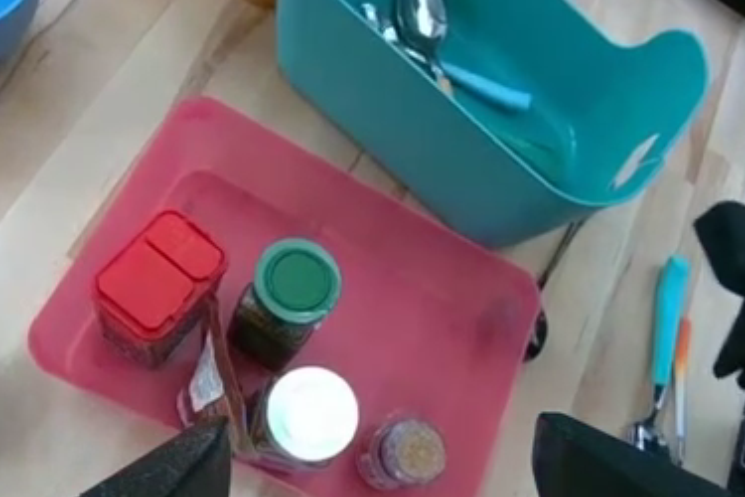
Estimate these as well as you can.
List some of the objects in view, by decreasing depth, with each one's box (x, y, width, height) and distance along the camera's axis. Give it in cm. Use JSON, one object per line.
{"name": "teal handled utensil", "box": [360, 2, 172, 111], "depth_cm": 50.3}
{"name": "small glass spice jar", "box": [358, 417, 89, 74], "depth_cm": 36.4}
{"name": "red spice container", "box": [93, 211, 135, 157], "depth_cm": 32.7}
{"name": "small glass spice jar", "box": [228, 239, 114, 133], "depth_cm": 31.8}
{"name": "small glass spice jar", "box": [248, 366, 112, 105], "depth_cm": 30.2}

